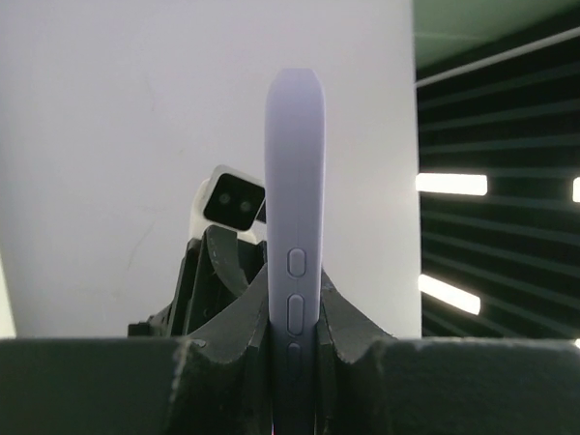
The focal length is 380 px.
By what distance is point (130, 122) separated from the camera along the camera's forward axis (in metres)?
0.763

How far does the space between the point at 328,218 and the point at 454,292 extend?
2002 millimetres

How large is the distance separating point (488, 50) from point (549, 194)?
729 millimetres

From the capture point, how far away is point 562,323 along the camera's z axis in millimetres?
1826

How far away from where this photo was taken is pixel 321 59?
84.0cm

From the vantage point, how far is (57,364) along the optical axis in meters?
0.033

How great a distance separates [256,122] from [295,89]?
2.543 ft

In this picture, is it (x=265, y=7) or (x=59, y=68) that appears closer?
(x=59, y=68)

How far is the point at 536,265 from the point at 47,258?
206.2 cm

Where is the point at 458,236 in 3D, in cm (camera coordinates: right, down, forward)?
(106.0, 11.9, 235.4)

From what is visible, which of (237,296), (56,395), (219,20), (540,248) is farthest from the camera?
(540,248)

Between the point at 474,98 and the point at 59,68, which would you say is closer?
the point at 59,68

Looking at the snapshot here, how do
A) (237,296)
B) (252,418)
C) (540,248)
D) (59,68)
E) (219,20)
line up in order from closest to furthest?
(252,418) → (237,296) → (59,68) → (219,20) → (540,248)

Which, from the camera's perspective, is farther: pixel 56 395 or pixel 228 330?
pixel 228 330

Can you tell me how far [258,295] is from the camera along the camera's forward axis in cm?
10.6

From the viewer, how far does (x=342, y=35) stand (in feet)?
2.771

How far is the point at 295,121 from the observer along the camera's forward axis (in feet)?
0.248

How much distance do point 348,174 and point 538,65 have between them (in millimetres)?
1266

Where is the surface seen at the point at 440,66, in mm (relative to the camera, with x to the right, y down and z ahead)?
(817, -821, 2050)

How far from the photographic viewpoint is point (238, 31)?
799mm

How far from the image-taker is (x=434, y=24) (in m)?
1.590

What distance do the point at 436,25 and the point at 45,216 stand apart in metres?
1.612

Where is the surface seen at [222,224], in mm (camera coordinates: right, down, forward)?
(-54, 6, 309)
